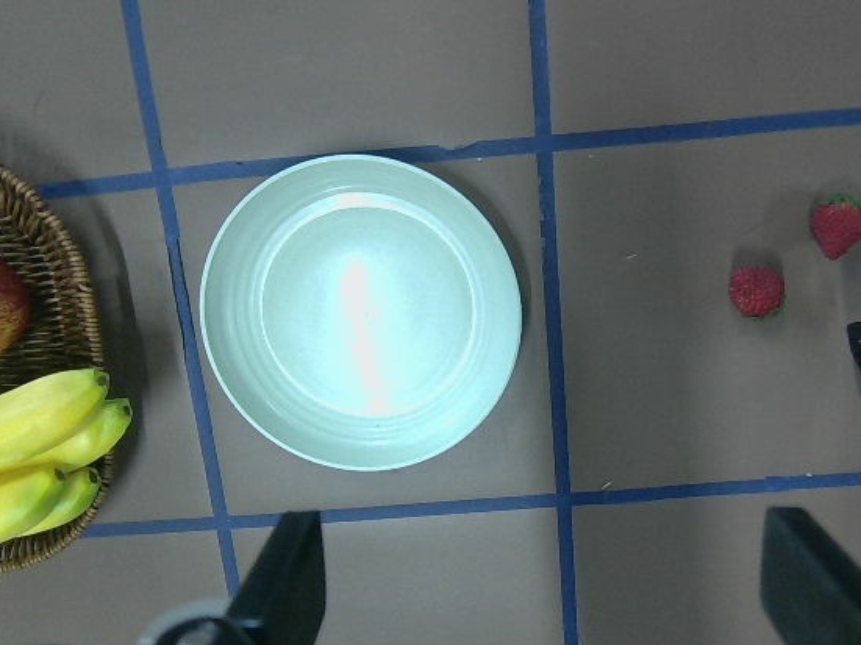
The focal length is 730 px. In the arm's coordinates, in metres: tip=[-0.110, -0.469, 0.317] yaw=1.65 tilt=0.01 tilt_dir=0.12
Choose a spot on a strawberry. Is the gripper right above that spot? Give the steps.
Strawberry: at (839, 224)
Where the gripper would land: (518, 306)
Error right in the picture ≈ 0.188 m
Error up in the picture ≈ 0.048 m
Picture right, in the arm's axes = (cos(yaw), sin(yaw)) = (cos(1.65), sin(1.65)) = (-0.079, 0.997)
Picture up, in the arm's axes = (-sin(yaw), cos(yaw)) = (-0.997, -0.079)
Move = error right × picture right + error up × picture up = 0.188 × (-0.079, 0.997) + 0.048 × (-0.997, -0.079) = (-0.063, 0.184) m
Goal = tip + move = (-0.110, -0.469) + (-0.063, 0.184) = (-0.173, -0.285) m
Length of the move = √((-0.063)² + 0.184²) = 0.194 m
Lined up (within 0.02 m)? 0.194 ≥ 0.02, so no
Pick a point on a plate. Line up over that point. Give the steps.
Plate: at (360, 303)
Where the gripper would land: (518, 306)
Error right in the picture ≈ -0.099 m
Error up in the picture ≈ 0.001 m
Picture right, in the arm's axes = (cos(yaw), sin(yaw)) = (cos(1.65), sin(1.65)) = (-0.079, 0.997)
Picture up, in the arm's axes = (-sin(yaw), cos(yaw)) = (-0.997, -0.079)
Move = error right × picture right + error up × picture up = -0.099 × (-0.079, 0.997) + 0.001 × (-0.997, -0.079) = (0.007, -0.099) m
Goal = tip + move = (-0.110, -0.469) + (0.007, -0.099) = (-0.103, -0.568) m
Length of the move = √(0.007² + (-0.099)²) = 0.099 m
Already lined up (within 0.02 m)? 0.099 ≥ 0.02, so no
